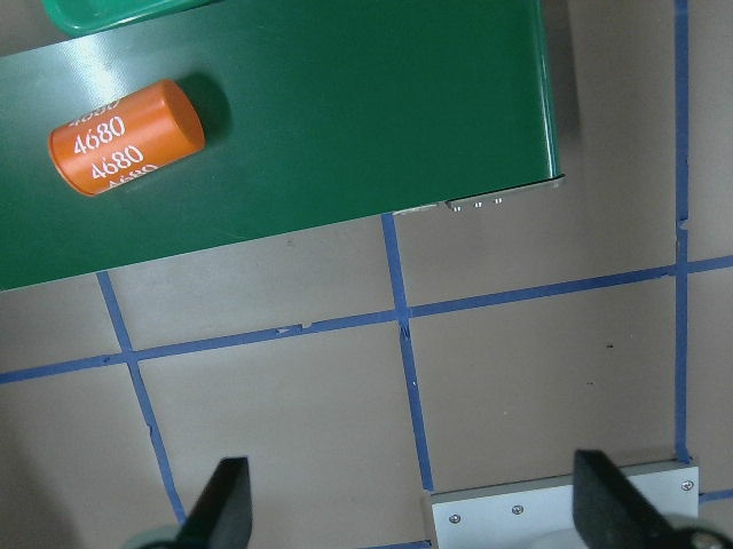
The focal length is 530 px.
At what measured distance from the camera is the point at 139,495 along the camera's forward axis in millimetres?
523

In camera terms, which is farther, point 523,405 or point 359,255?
point 523,405

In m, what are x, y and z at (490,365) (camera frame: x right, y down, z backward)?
(0.109, 0.081, -0.476)

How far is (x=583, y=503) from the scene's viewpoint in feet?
0.45

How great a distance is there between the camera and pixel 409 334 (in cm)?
46.8

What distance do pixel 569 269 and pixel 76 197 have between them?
0.38m

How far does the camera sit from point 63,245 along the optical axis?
0.37 m

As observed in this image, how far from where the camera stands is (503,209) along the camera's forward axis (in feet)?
1.42

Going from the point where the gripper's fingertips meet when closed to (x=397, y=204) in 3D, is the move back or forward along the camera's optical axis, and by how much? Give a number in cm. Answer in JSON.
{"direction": "forward", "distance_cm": 19.9}

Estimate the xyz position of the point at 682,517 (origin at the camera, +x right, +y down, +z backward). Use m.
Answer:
(0.304, 0.236, -0.514)

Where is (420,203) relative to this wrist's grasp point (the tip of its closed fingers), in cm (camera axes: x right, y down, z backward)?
(2.3, -10.6, -19.9)

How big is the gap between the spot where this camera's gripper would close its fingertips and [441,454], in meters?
0.37

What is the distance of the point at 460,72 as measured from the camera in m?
0.34

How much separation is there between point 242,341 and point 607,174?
336mm

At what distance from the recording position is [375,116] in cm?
34.6

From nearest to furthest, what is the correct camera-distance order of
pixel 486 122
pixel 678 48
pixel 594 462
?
pixel 594 462
pixel 486 122
pixel 678 48

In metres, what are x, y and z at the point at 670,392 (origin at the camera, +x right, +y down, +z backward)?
(0.274, 0.108, -0.482)

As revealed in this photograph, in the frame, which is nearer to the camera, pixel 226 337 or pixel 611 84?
pixel 611 84

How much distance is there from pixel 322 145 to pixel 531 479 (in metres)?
0.38

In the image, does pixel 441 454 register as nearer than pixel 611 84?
No

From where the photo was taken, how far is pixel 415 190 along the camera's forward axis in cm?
35.7

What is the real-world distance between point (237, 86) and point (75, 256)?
0.547 feet

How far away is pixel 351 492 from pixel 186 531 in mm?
437

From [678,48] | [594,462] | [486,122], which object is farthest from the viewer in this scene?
[678,48]

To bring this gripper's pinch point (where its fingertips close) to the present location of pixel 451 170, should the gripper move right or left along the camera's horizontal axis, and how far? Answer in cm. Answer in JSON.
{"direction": "right", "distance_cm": 4.3}

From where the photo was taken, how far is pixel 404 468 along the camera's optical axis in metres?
0.51

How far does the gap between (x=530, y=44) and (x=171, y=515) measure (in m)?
0.52
